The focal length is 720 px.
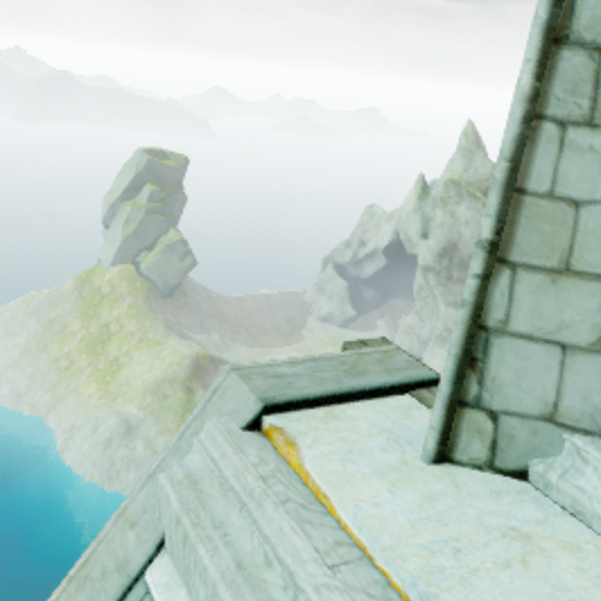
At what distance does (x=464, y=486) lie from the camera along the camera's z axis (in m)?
3.72

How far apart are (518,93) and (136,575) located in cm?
321

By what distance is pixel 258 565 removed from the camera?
11.5 ft

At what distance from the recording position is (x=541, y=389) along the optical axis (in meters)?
3.65

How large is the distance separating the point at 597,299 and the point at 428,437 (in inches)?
44.0

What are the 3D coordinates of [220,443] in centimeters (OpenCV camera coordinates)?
(-41, 73, 414)

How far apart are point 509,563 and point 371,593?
0.60 metres

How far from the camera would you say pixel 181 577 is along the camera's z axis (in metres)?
3.99

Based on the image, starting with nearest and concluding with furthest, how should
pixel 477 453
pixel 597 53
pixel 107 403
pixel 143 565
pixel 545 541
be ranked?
pixel 597 53, pixel 545 541, pixel 477 453, pixel 143 565, pixel 107 403

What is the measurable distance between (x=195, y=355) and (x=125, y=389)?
738 centimetres

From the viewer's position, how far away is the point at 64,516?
6778 cm

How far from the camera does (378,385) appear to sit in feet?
15.1

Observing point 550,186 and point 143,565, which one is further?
point 143,565

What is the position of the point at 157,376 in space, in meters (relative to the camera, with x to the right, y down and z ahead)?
(-13.78, 6.66, 74.49)

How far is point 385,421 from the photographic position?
14.1 ft

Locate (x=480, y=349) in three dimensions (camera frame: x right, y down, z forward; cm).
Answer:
(92, 22, 370)

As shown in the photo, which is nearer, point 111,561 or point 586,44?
point 586,44

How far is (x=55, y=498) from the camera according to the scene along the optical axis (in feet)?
229

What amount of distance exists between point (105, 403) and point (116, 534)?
72.6 m

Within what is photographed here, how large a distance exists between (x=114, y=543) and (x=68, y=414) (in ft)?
249

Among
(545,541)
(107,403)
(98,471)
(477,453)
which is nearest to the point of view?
(545,541)

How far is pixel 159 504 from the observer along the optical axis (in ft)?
14.2

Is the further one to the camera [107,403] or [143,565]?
[107,403]
